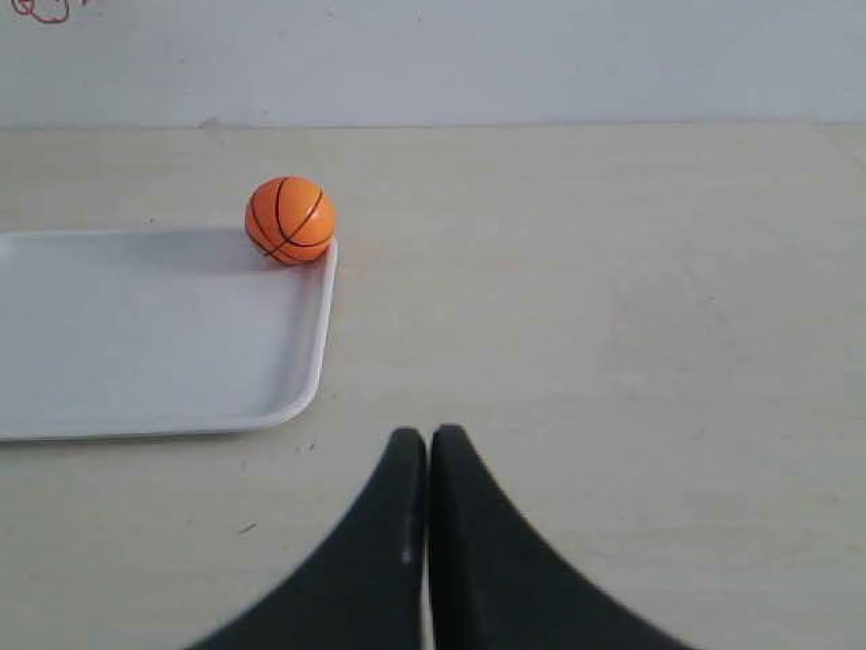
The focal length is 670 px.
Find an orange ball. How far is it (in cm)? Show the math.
Pixel: (290, 213)
Edge pixels: (246, 220), (334, 220)
Span in pixels = 334 − 246 = 88 px
True span ≈ 5.6 cm
Distance = focal length × true span / span in pixels = 670 × 5.6 / 88 = 42.6 cm
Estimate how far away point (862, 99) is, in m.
0.633
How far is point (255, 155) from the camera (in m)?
0.613
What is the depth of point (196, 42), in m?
0.611
